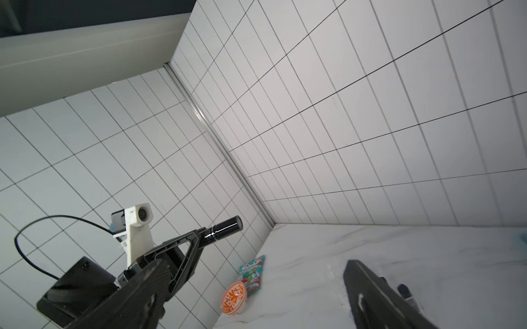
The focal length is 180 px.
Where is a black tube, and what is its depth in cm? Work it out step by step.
Position in the image: (227, 227)
Edges: (201, 239), (241, 221)
Apparent span = √((241 - 201)² + (239 - 221)²) = 44 px
True span ≈ 6.4 cm
Depth = focal length × true span / apparent span = 180 × 6.4 / 44 = 26.2 cm
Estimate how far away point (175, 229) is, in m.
0.76
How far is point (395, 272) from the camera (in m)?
0.50
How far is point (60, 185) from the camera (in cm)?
57.4
